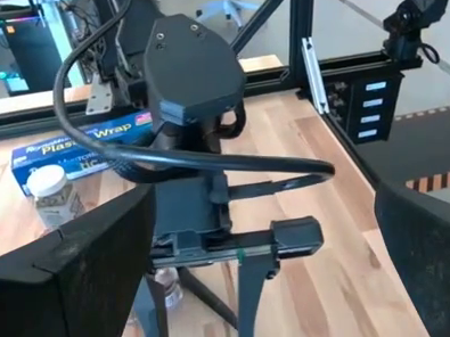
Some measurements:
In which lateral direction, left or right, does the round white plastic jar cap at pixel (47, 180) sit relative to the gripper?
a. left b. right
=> a. left
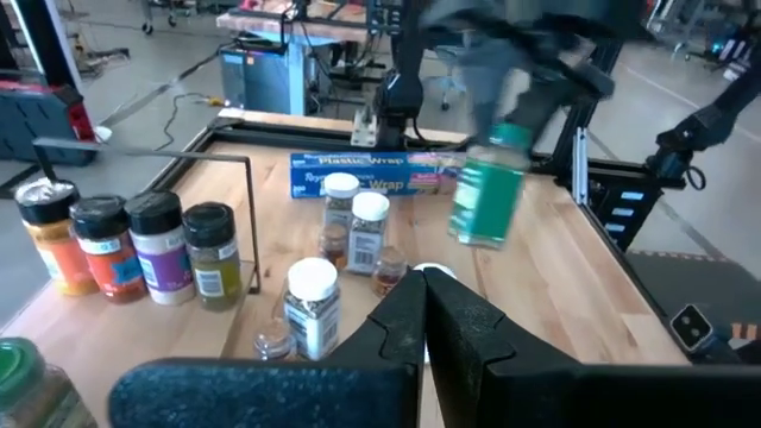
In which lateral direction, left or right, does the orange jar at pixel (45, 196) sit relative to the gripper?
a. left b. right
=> a. left
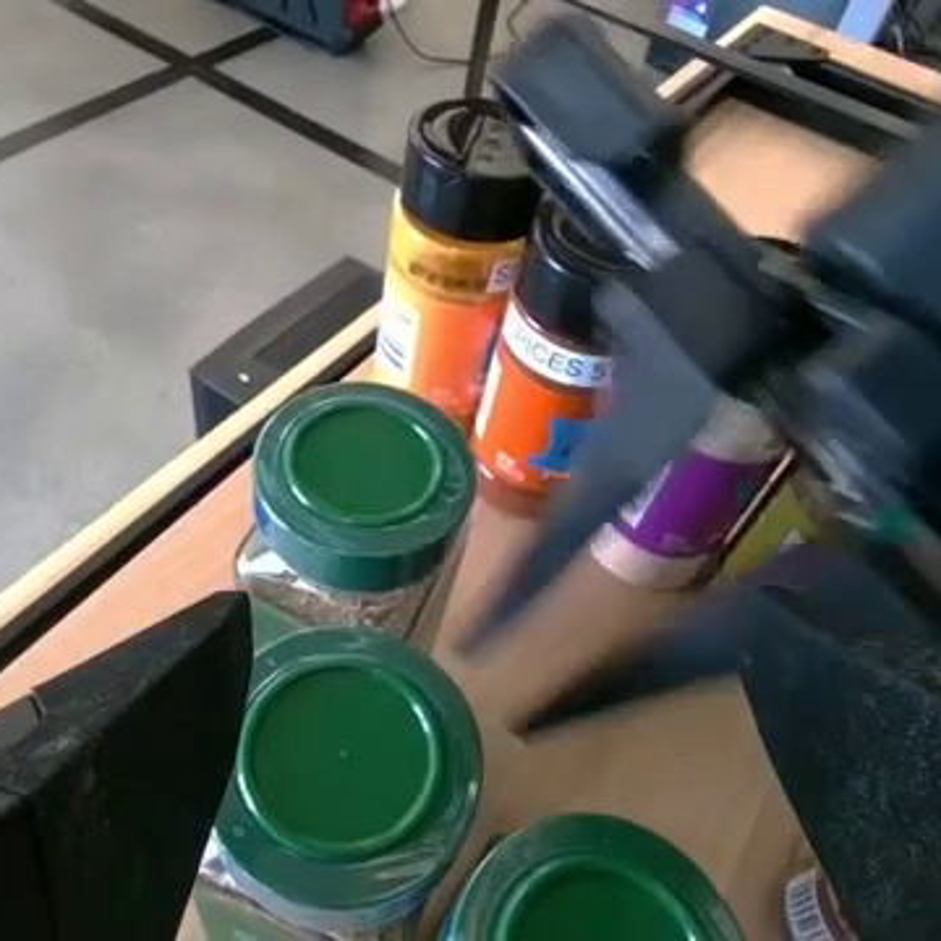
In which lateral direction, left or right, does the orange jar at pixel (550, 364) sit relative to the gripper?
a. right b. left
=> a. right
